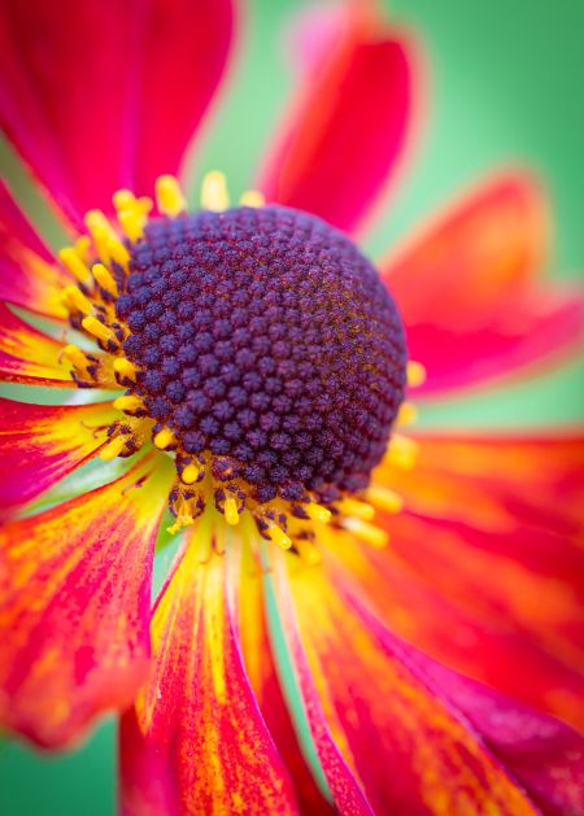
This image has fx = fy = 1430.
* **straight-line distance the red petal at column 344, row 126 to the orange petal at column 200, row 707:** 4 cm
